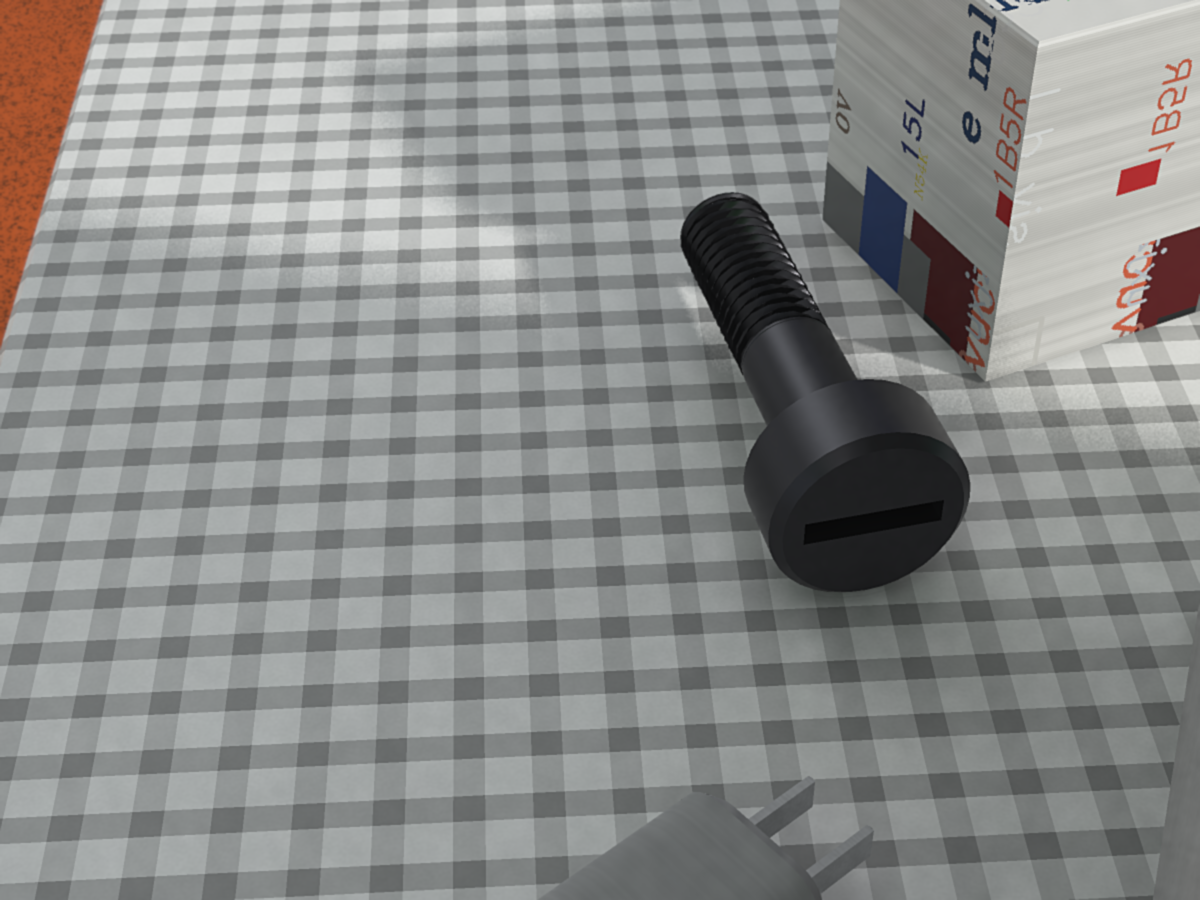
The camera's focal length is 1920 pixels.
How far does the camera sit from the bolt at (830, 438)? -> Approx. 33.3 cm.
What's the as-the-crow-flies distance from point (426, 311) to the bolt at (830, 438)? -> Approx. 12.2 cm.
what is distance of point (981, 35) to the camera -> Approx. 36.5 cm.
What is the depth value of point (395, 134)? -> Approx. 47.7 cm.
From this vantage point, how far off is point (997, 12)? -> Approx. 35.9 cm.
